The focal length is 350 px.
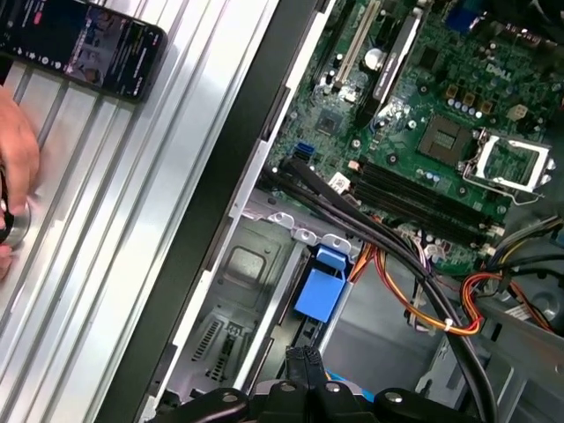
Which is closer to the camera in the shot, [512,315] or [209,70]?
[512,315]

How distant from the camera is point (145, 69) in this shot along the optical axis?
340 mm

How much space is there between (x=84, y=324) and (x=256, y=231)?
20.4 centimetres

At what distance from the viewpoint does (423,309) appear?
1.060 ft

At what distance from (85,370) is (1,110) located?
0.270 m

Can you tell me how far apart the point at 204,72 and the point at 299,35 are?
0.202m

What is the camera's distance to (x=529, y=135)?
1.105 ft

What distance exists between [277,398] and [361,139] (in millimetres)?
282

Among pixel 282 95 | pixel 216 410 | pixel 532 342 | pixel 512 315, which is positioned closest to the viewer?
pixel 216 410

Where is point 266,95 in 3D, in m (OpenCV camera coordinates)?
(-0.008, -0.062, 0.181)

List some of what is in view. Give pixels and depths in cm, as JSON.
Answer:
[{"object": "phone", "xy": [83, 43], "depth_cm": 34.1}]

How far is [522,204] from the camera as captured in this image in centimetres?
34.7

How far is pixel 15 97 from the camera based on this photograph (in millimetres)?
354

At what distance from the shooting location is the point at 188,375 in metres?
0.222

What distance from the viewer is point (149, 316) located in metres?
0.182

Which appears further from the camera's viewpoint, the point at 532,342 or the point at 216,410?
the point at 532,342

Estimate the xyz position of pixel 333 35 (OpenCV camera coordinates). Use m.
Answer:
(0.049, -0.172, 0.331)

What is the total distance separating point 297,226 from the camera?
19.9cm
